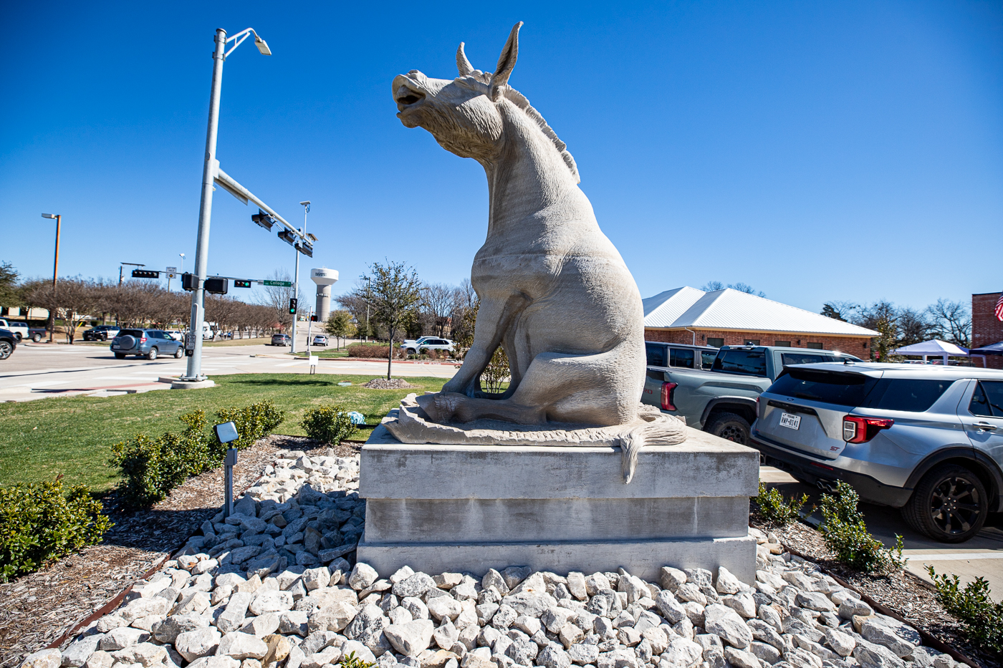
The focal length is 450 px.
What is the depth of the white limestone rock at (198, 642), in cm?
202.5
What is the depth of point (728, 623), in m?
2.31
